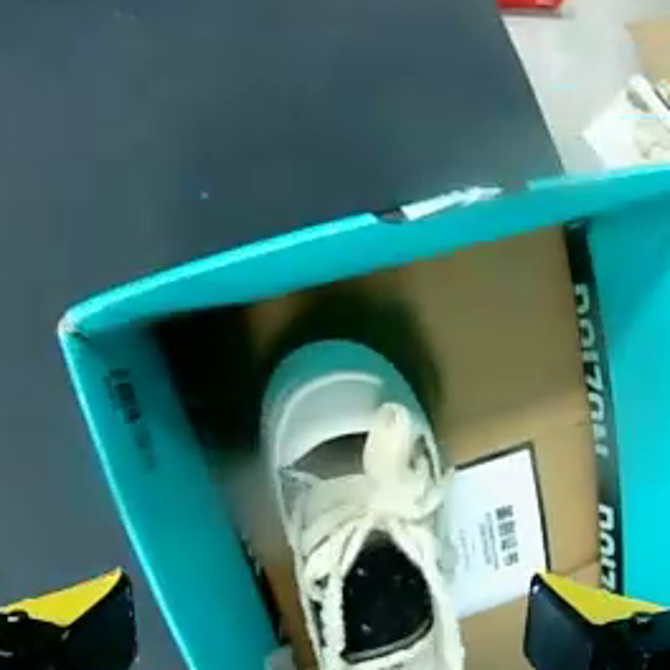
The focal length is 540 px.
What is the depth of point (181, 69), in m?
0.29
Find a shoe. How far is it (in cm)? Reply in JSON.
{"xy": [359, 473], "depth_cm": 27.2}
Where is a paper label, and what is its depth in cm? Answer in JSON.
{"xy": [493, 498], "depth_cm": 35.1}
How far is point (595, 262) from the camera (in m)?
0.30
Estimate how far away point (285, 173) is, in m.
0.31
